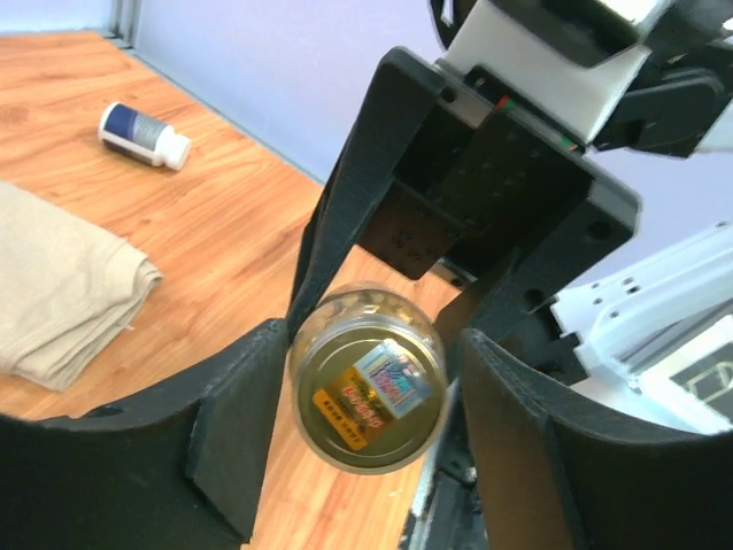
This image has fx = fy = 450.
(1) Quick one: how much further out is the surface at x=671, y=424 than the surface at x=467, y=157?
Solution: Behind the surface at x=467, y=157, at a greater camera distance, sits the surface at x=671, y=424, by 50.9 centimeters.
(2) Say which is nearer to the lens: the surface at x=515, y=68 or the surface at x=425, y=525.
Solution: Between the surface at x=515, y=68 and the surface at x=425, y=525, the one closer to the camera is the surface at x=515, y=68.
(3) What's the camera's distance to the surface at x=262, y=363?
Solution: Looking through the camera, the surface at x=262, y=363 is about 12.2 centimeters away.
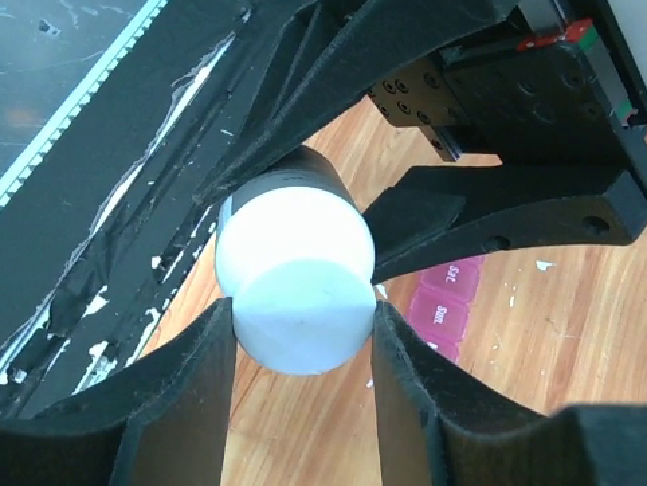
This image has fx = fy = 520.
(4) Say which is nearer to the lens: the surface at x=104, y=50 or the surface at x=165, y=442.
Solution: Between the surface at x=104, y=50 and the surface at x=165, y=442, the one closer to the camera is the surface at x=165, y=442.
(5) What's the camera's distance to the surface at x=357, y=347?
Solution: Looking through the camera, the surface at x=357, y=347 is about 14.4 centimeters away.
